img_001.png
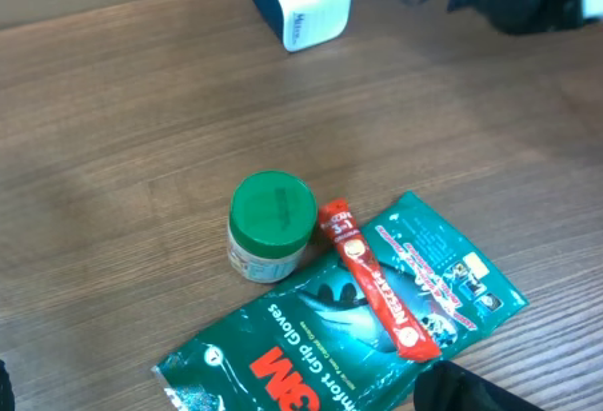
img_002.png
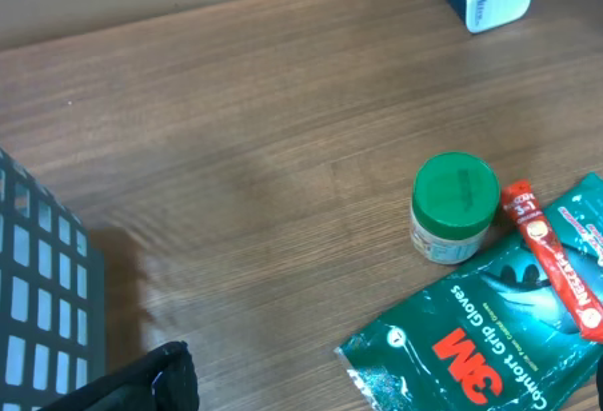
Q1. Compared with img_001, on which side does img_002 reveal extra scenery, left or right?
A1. left

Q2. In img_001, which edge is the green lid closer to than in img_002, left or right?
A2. left

